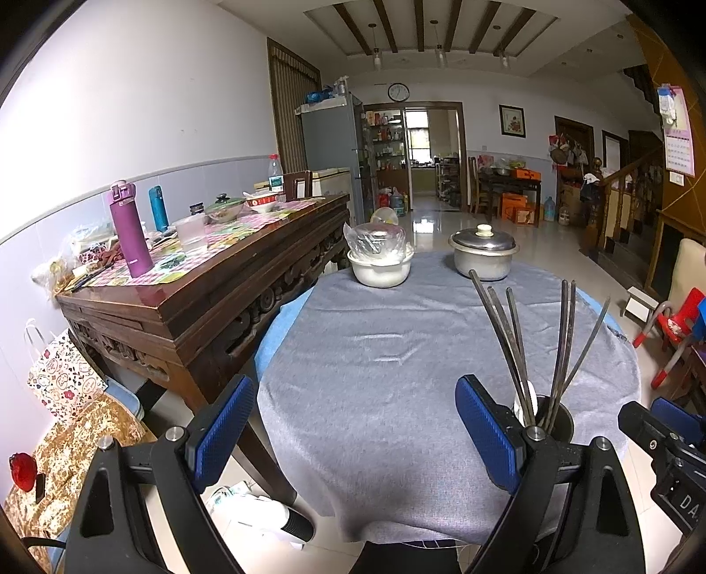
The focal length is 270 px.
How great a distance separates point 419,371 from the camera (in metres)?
0.445

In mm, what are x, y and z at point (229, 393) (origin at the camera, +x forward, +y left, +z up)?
(97, 49, -36)

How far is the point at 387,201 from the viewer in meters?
4.276

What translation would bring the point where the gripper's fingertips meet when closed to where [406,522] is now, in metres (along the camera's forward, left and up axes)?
(0.103, -0.062, -0.218)

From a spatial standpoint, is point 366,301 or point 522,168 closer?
point 366,301

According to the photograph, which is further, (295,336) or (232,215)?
(232,215)

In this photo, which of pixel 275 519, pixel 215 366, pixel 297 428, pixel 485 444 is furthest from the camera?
pixel 275 519

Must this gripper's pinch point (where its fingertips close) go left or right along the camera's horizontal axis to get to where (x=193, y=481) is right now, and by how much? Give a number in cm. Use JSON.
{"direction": "left", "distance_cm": 4.8}

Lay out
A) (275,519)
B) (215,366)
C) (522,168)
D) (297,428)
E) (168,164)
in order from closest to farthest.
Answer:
(297,428)
(215,366)
(275,519)
(168,164)
(522,168)

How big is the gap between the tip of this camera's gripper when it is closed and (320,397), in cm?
31.2

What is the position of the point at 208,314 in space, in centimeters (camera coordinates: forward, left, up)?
(41.8, 24.7, -1.9)

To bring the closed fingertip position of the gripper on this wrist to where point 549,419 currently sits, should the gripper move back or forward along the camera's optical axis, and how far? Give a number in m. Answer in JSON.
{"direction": "forward", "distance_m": 0.089}

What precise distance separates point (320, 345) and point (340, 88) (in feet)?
10.421

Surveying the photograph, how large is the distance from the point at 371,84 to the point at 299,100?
74.31 inches

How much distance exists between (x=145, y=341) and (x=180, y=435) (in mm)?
438

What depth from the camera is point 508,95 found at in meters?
3.055

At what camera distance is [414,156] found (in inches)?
175.27

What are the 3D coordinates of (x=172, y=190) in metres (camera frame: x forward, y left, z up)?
(1.233, 1.055, 0.659)

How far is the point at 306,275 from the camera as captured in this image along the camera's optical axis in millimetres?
801

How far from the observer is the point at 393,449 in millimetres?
320

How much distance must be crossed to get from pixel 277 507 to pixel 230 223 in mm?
860

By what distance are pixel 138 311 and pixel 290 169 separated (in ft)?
8.941

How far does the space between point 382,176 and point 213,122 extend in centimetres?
350.8

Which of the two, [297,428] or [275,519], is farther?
[275,519]

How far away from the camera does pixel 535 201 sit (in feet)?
11.252

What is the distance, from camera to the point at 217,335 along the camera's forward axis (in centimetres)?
44.4

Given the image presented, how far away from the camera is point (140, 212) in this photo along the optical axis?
40.82 inches
